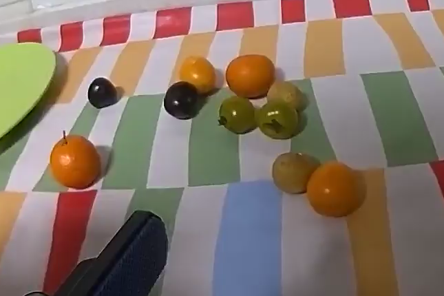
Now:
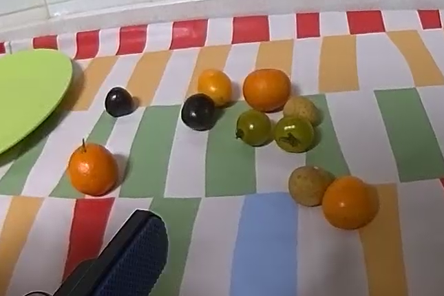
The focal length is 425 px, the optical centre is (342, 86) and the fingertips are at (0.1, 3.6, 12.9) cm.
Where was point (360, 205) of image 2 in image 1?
[346, 192]
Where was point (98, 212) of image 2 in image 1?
[81, 205]
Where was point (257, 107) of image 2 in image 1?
[240, 93]
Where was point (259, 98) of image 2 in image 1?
[242, 84]
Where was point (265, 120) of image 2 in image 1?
[248, 107]
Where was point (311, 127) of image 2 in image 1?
[296, 113]
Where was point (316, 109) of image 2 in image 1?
[301, 94]
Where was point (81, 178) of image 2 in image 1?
[63, 171]
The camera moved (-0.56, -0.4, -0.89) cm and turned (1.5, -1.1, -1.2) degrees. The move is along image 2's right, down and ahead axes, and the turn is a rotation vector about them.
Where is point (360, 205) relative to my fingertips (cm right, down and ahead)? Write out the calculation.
Same point in image 1: (346, 192)
Lens distortion: small
Without the rotation = (346, 192) rotated by (-1.5, 1.1, 1.2) degrees = (352, 204)
Parallax in x = 352 - 360 = -8 px, too small to triangulate
Depth by eye ≈ 25.5 cm
Right of the camera ≈ 1.1 cm
Down from the camera ≈ 7.4 cm
Offset = (right, down, depth) - fingertips = (1.1, 7.4, 25.5) - (0.1, 3.6, 12.9) = (1.0, 3.8, 12.6) cm
Between the fingers? no
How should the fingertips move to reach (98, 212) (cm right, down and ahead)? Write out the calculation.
Same point in image 1: (81, 205)
Lens distortion: too large to triangulate
Depth by eye ≈ 26.5 cm
Right of the camera ≈ -17.9 cm
Down from the camera ≈ 9.2 cm
Offset = (right, down, depth) - fingertips = (-17.9, 9.2, 26.5) - (0.1, 3.6, 12.9) = (-18.0, 5.6, 13.6) cm
Between the fingers? no
